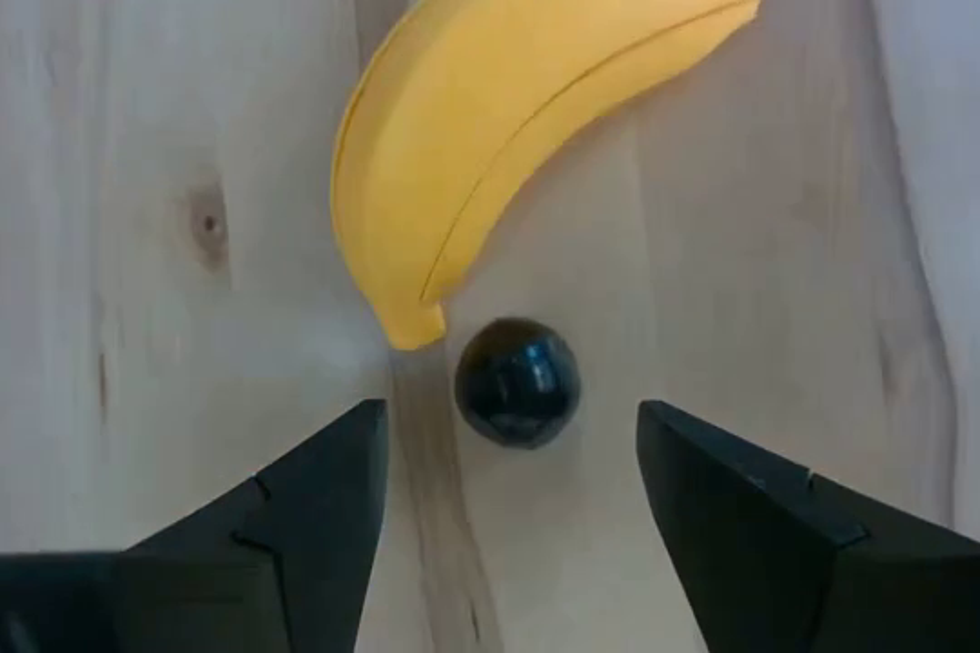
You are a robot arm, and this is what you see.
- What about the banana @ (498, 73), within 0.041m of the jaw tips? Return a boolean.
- false
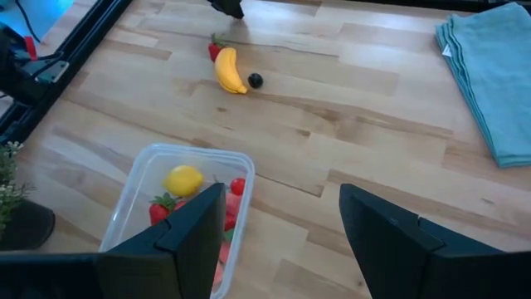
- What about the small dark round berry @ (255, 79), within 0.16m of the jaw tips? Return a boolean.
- false
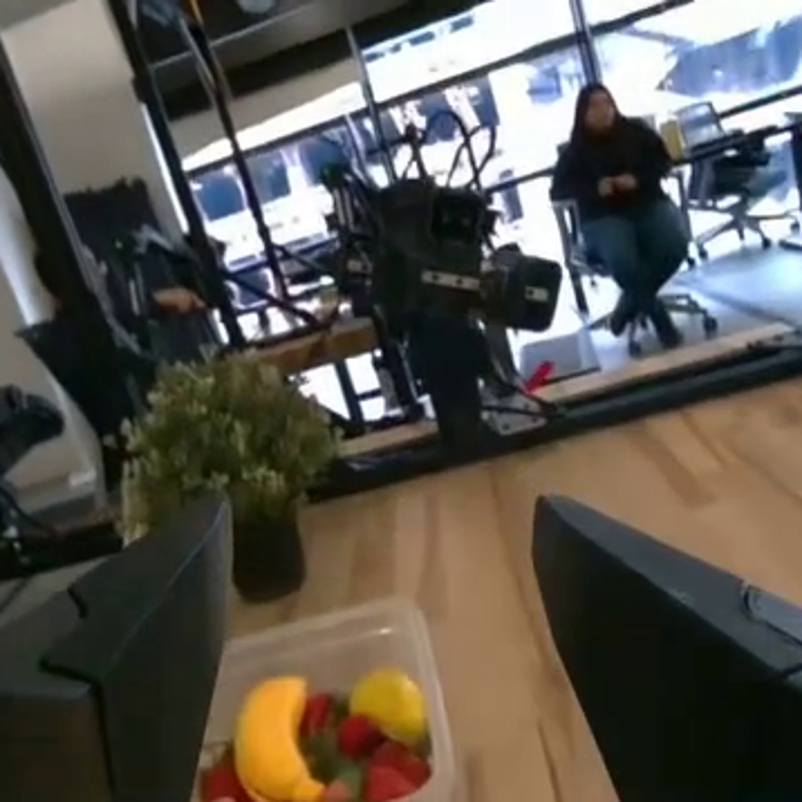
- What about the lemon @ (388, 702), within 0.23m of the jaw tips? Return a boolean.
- false
